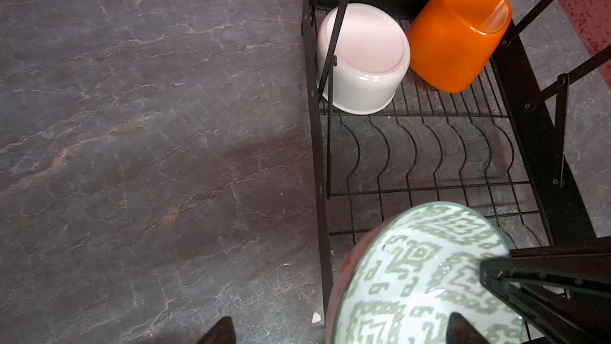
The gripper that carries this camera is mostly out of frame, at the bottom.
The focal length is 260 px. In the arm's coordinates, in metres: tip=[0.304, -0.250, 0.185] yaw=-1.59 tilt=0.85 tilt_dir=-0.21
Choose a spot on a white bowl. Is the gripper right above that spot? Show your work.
White bowl: at (373, 50)
Spot straight below the gripper: (332, 327)
Error right in the image ≈ 0.059 m
Error up in the image ≈ 0.227 m
Image right, in the arm's axes = (cos(yaw), sin(yaw)) = (cos(-1.59), sin(-1.59)) = (-0.019, -1.000)
Image up, in the arm's axes = (-sin(yaw), cos(yaw)) = (1.000, -0.019)
Move = error right × image right + error up × image up = 0.059 × (-0.019, -1.000) + 0.227 × (1.000, -0.019) = (0.226, -0.063) m
Target = tip + move = (0.304, -0.250) + (0.226, -0.063) = (0.530, -0.313) m
Length of the move = √(0.226² + (-0.063)²) = 0.235 m
Lined up (within 0.02 m)? 0.235 ≥ 0.02, so no
